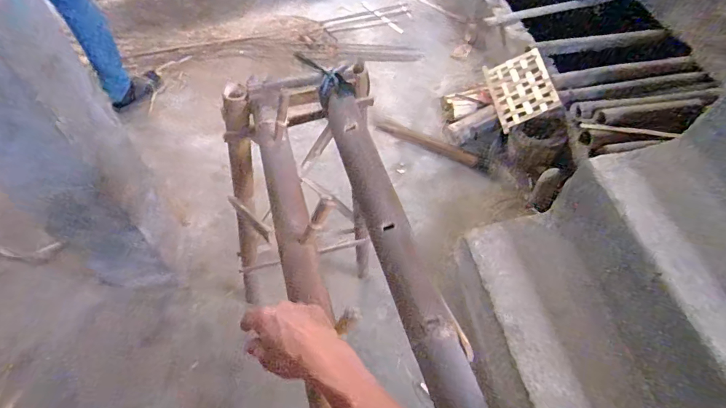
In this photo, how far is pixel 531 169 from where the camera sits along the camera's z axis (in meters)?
1.616

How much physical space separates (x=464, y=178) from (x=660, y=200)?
0.777 meters

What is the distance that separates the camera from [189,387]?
122.0 centimetres

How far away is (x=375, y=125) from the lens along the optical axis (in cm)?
184.8

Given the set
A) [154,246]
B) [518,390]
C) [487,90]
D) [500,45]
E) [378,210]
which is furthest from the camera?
[500,45]

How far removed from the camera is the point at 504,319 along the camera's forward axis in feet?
3.758

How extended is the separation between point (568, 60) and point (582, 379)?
1.268 meters

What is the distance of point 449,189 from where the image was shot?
177.2 cm

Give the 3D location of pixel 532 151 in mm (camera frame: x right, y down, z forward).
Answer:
(645, -201, 1591)

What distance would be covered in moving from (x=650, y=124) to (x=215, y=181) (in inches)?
58.69

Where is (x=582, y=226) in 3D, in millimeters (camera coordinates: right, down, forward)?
(624, 65, 1188)

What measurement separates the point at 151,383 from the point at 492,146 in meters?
1.420

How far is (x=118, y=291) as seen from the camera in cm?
135.5

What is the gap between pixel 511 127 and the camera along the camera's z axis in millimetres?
1587

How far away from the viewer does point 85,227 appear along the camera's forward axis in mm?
1056

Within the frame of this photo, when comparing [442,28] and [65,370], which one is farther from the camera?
[442,28]

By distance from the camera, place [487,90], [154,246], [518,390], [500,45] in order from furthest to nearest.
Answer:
[500,45] → [487,90] → [154,246] → [518,390]

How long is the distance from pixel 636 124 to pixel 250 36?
170.6 centimetres

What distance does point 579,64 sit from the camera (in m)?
1.702

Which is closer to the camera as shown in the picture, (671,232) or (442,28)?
(671,232)

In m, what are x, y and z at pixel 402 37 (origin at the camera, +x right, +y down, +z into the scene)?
(0.193, -0.813, 2.048)

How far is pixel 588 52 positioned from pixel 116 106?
6.302ft

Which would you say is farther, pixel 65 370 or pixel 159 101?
pixel 159 101
